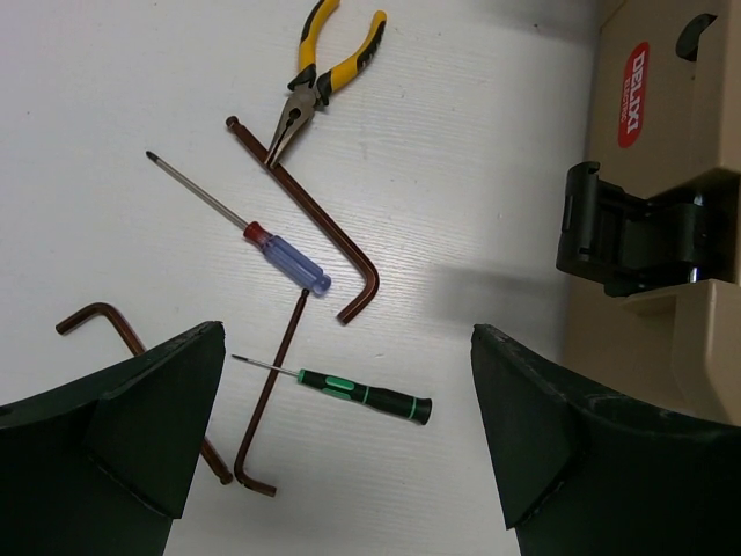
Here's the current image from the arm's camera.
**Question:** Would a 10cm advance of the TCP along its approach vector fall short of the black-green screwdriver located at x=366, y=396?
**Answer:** No.

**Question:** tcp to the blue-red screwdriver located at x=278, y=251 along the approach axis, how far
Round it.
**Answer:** 15cm.

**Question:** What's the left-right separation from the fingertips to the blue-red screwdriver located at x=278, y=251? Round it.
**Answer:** 6cm to the left.

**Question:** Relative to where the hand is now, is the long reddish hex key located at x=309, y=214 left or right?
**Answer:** Left.

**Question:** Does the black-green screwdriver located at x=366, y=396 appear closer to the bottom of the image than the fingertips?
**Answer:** Yes.

